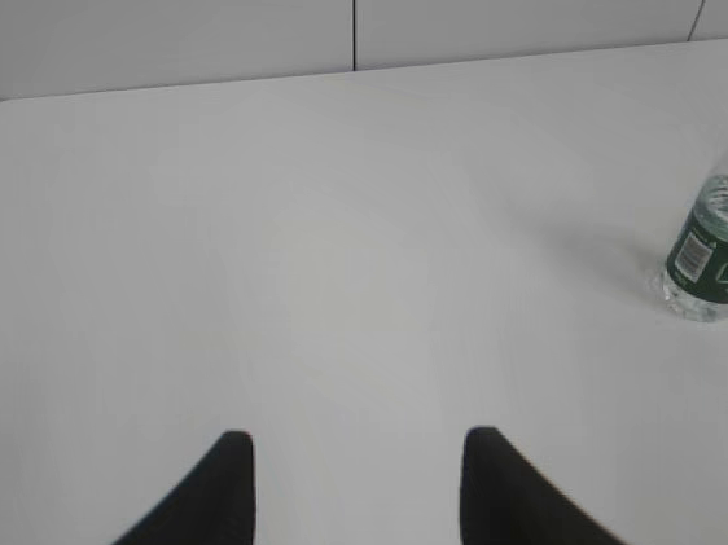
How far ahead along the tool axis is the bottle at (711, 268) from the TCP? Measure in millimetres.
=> 307
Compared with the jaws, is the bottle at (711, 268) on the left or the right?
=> right
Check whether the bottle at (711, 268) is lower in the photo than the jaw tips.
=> no
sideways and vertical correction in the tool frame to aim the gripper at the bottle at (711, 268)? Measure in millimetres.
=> right 240, down 65
